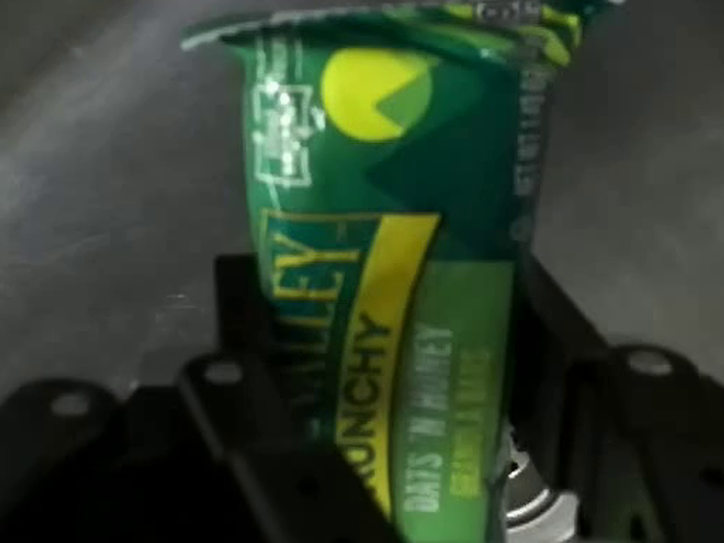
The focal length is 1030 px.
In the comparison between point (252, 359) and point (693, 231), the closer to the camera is point (252, 359).
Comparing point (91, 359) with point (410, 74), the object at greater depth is point (91, 359).
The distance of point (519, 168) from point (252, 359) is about 4.4 cm.
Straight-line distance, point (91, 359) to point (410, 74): 25.9 cm.
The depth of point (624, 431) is 11.6 cm.
